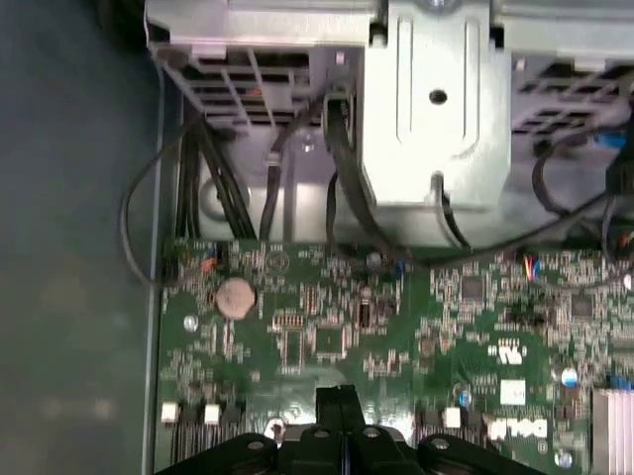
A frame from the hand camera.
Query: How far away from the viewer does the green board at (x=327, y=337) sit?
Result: approx. 20.4 cm
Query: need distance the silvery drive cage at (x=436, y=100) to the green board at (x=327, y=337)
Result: approx. 12.7 cm
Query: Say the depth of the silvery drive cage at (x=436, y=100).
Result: approx. 13.0 cm
